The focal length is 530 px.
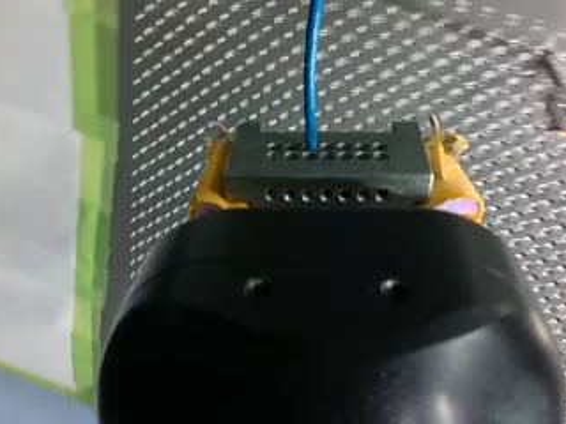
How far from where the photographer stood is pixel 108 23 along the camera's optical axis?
0.51 metres

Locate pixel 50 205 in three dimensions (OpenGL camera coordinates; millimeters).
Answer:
(-275, 7, -645)

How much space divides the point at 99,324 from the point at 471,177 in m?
0.51

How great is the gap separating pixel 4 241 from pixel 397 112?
0.53 metres

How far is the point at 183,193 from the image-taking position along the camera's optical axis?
576mm

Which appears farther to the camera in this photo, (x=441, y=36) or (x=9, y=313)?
(x=9, y=313)

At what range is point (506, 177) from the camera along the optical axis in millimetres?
465

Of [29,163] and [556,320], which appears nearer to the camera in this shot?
[556,320]

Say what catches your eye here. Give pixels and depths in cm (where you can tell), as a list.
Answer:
- blue cable (312, 53)
- connector (324, 163): 12.3 cm

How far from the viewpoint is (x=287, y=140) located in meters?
0.13

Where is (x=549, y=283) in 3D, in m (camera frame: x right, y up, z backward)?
(0.258, -0.069, -0.503)

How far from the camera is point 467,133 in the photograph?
456 millimetres

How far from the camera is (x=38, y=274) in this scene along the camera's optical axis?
71.3 centimetres

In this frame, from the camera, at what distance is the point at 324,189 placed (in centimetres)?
12.1

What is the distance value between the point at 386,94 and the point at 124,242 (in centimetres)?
35.6

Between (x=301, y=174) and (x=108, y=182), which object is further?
(x=108, y=182)

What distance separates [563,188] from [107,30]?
0.44 meters

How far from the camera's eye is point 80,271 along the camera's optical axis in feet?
2.23
